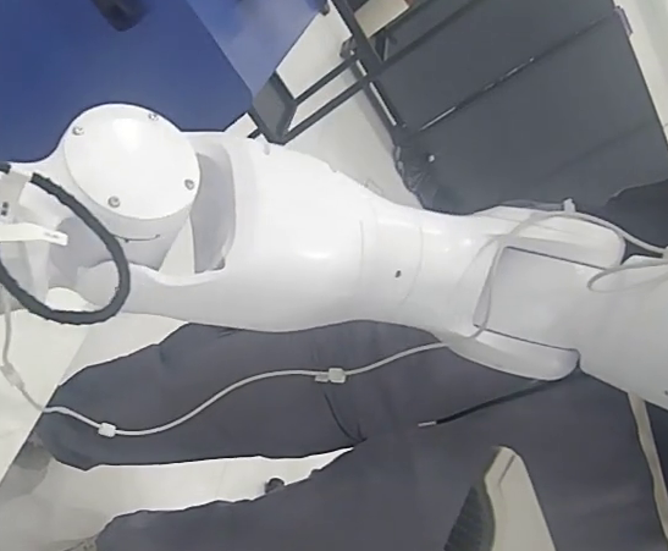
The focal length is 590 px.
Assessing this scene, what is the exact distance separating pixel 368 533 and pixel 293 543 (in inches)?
3.90

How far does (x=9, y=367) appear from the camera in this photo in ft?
1.370

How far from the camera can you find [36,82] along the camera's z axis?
2.072 feet

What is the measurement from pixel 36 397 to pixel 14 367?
31 millimetres

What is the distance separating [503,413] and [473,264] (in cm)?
19.4

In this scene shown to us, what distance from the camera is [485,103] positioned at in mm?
4503

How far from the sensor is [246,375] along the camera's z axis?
0.673 metres

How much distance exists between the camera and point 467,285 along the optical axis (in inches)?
15.53

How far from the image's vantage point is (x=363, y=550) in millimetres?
576

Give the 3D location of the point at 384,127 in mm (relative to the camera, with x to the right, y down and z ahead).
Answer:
(331, -1033, 4758)

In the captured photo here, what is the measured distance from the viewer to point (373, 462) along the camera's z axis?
59.6cm

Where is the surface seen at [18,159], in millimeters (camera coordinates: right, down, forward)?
(-364, -144, 673)

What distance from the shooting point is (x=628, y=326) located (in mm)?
384

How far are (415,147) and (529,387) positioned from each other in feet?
14.068

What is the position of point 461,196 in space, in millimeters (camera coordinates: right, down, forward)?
(872, -530, 4690)

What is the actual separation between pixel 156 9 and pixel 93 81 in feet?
0.311

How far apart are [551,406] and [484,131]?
424.8 centimetres

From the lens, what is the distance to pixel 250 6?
2.732 feet
